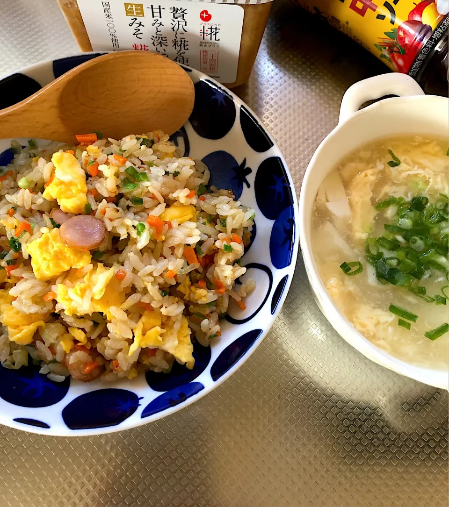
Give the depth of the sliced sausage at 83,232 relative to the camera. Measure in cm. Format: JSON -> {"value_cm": 33.4}
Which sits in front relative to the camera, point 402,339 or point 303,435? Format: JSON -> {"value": "point 402,339"}
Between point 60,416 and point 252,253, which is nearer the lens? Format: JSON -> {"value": "point 60,416"}
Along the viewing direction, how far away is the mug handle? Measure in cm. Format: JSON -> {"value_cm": 32.7}
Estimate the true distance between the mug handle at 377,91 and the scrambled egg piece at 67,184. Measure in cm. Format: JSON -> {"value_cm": 17.1}
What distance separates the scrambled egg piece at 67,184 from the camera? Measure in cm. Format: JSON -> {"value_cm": 34.1}
